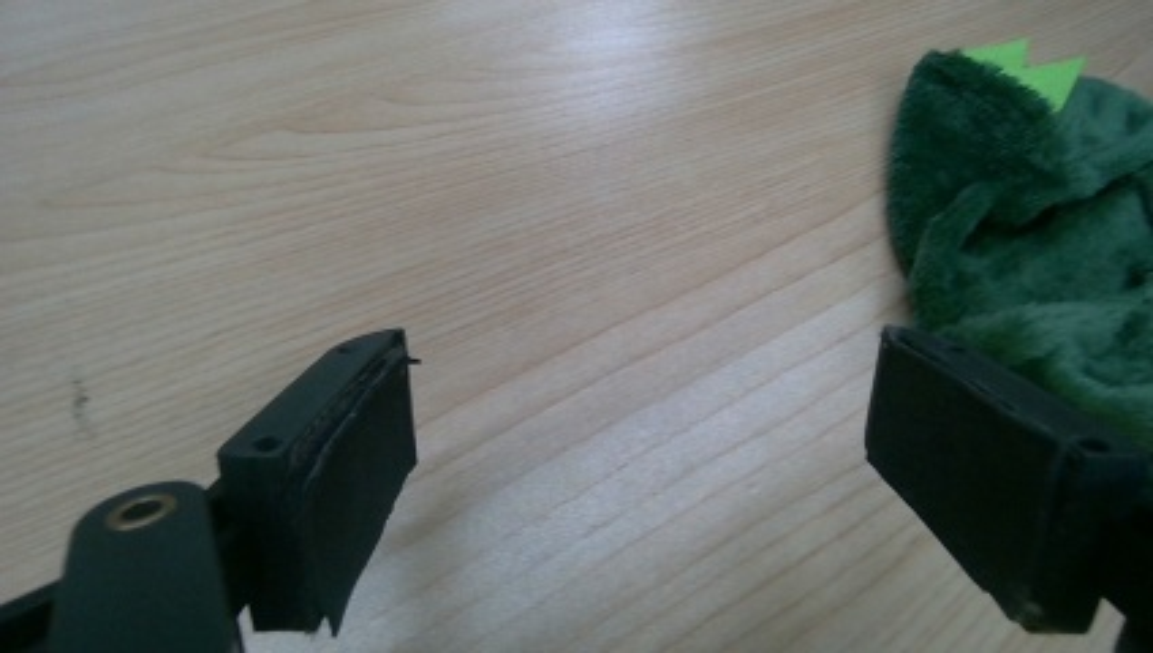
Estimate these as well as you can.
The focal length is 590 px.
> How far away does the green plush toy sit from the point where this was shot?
156 mm
